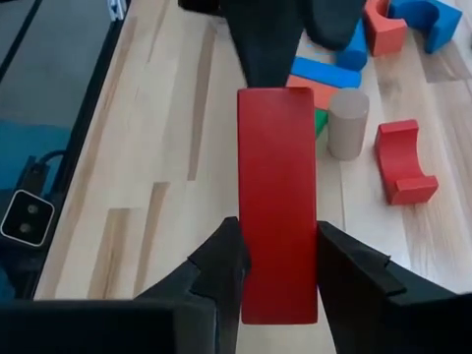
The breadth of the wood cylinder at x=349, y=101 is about 3 cm.
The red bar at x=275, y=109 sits 10 cm from the camera.
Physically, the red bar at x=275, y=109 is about 7 cm in length.
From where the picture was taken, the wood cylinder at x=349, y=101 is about 24 cm away.
